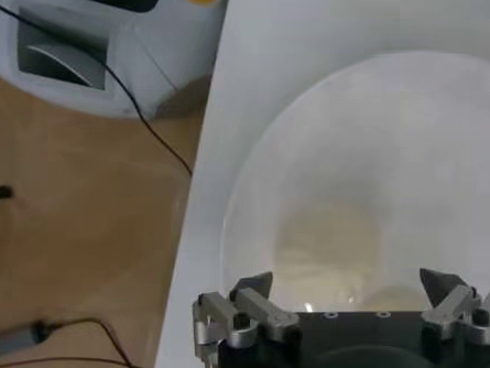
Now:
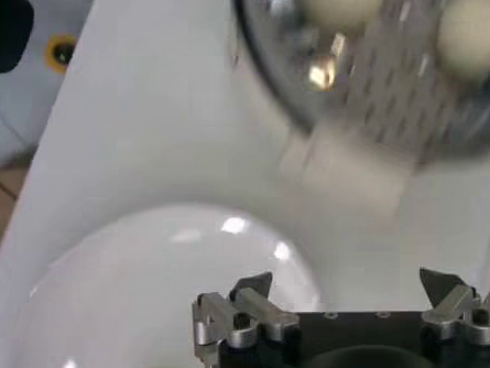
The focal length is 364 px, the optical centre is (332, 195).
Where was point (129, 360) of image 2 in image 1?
[356, 285]
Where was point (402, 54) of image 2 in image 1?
out of view
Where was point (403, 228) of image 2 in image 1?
out of view
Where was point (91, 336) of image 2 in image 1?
[311, 253]
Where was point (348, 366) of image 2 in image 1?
on the gripper
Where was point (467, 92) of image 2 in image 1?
out of view
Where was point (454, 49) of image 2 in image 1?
out of view
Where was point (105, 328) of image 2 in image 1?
[326, 243]
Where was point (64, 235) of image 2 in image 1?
[268, 122]
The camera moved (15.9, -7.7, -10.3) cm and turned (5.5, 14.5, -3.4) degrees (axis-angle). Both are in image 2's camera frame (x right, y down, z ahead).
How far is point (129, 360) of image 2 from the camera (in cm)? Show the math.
Same point in image 1: (356, 285)
Lens distortion: small
With the camera's turn undone = (356, 285) rotated by (-5.5, -14.5, 3.4) degrees = (256, 324)
Shift in x = 256 - 129 = 127 px
Pixels from centre = 256 - 332 = -76 px
Depth = (focal length * move right - pixels from centre * move ahead) / shift = (364 * 15.9 - (-76) * (-10.3)) / 127 = (5787.6 - 782.8) / 127 = 5004.8 / 127 = 39.4 cm
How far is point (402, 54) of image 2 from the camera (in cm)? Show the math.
Same point in image 1: out of view, so can't triangulate
Estimated depth ~ 34.2 cm
